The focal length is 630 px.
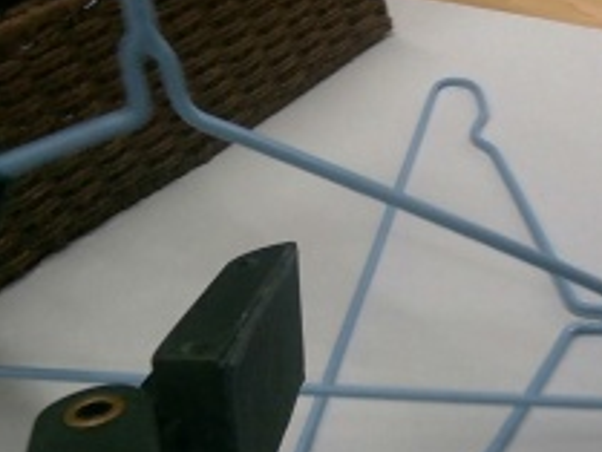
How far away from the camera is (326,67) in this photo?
459 mm

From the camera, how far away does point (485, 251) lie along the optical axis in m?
0.293

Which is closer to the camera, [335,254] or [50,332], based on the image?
[335,254]

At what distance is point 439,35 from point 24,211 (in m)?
0.299

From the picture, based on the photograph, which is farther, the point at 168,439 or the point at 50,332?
the point at 50,332

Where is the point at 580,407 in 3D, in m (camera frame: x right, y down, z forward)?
(0.105, 0.069, 0.219)

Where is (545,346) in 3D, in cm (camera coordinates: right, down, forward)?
(10.1, 5.0, 24.3)

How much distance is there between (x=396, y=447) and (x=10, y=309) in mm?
240

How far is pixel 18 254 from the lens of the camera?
386 millimetres

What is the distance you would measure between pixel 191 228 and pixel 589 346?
0.232m

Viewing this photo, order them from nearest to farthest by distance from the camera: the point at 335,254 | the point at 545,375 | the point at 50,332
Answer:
the point at 545,375
the point at 335,254
the point at 50,332

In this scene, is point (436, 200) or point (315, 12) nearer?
point (436, 200)

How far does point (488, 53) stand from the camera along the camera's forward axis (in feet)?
1.409

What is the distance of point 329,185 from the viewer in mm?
371

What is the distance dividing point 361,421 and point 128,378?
0.392ft

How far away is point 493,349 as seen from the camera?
251 millimetres

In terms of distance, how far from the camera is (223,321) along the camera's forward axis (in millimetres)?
79

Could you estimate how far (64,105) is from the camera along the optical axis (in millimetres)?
371

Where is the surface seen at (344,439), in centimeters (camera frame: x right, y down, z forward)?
(1.7, 8.4, 24.5)

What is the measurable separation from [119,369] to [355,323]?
11.5 centimetres

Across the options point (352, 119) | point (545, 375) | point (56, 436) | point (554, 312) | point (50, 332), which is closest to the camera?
point (56, 436)

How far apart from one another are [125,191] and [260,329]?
0.343 meters

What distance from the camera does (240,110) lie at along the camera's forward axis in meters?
0.431
